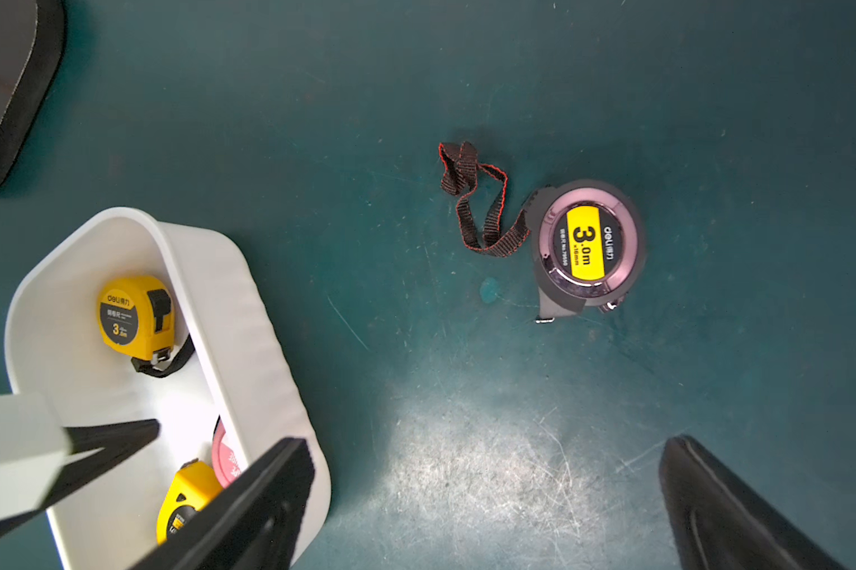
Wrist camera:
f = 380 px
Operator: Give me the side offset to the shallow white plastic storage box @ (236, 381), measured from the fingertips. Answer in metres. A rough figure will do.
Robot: 0.14 metres to the left
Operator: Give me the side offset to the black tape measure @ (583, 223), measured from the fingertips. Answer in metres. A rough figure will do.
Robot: 0.05 metres to the right
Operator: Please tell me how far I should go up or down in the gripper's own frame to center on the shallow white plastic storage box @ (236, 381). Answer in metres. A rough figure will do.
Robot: 0.08 metres down
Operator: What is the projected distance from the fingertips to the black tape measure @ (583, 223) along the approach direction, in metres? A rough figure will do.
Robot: 0.11 metres
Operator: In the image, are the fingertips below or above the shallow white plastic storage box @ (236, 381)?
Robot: below
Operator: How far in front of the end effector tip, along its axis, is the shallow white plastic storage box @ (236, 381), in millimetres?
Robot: 103 millimetres
